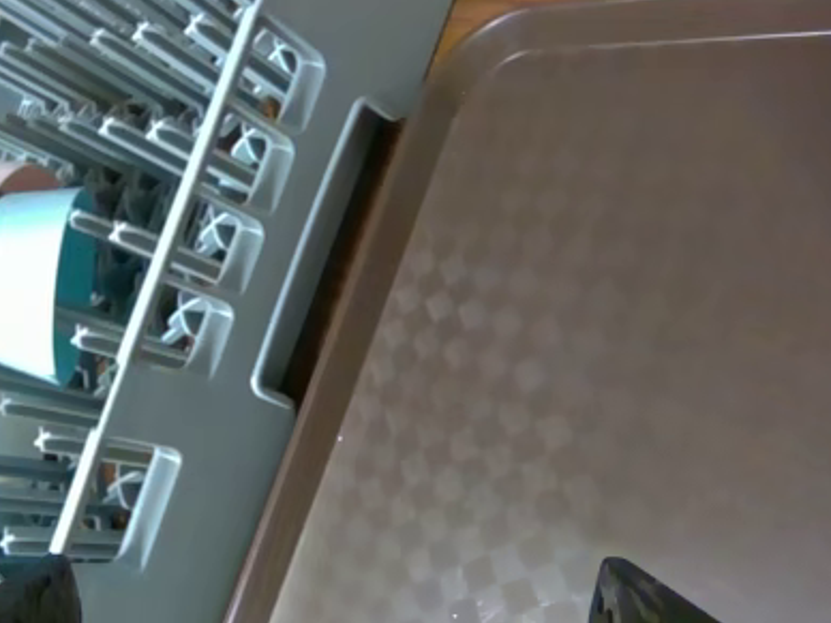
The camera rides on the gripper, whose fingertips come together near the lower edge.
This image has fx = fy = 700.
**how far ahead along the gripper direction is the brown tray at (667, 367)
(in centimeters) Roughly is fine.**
Approx. 15 centimeters.

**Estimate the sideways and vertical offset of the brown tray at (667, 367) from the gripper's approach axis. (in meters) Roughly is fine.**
The sideways and vertical offset from the gripper's axis to the brown tray at (667, 367) is 0.12 meters to the right and 0.03 meters down.

